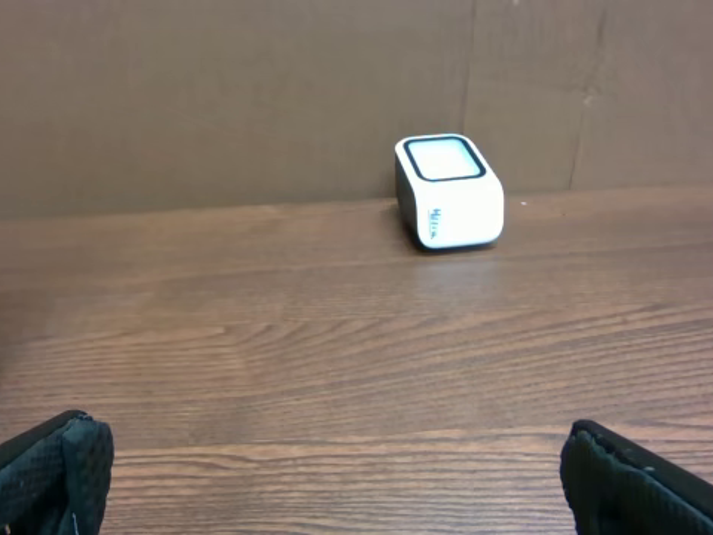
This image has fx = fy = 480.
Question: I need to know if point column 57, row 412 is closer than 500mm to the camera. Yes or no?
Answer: Yes.

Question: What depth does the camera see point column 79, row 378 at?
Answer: 348mm.

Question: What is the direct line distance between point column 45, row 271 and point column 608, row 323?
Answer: 535mm.

